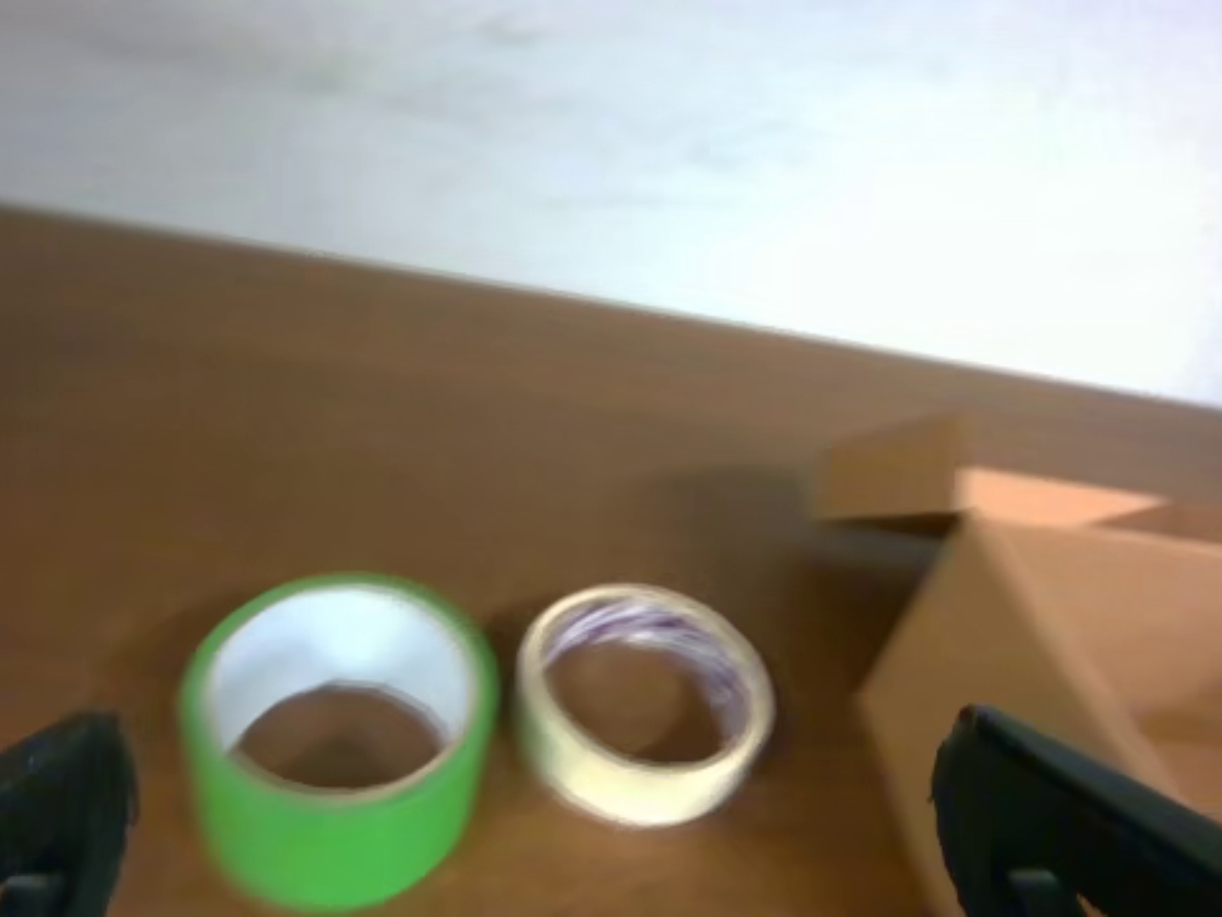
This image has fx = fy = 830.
> If my eyes are on the green-edged tape roll at pixel <319, 849> and I'm where the camera is, should I glance left or right to spot the cream tape roll at pixel <640, 793>?
Options: left | right
right
> Scanning the image from left to right, is the green-edged tape roll at pixel <319, 849> passed before the cream tape roll at pixel <640, 793>?
Options: no | yes
yes
